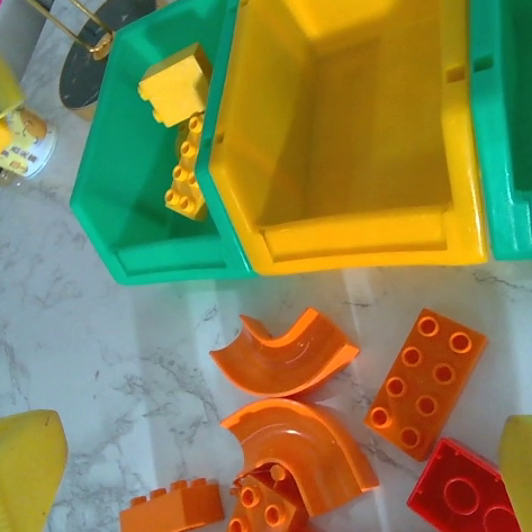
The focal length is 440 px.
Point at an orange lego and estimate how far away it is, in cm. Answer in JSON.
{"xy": [429, 375], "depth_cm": 20.2}
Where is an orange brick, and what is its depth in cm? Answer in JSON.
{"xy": [191, 506], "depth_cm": 23.1}
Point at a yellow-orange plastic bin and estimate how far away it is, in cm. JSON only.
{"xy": [343, 163], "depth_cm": 27.1}
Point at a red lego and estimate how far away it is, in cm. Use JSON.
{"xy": [458, 495], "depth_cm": 17.3}
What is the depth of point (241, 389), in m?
0.245
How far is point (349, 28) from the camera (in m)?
0.280
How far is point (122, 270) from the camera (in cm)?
30.2
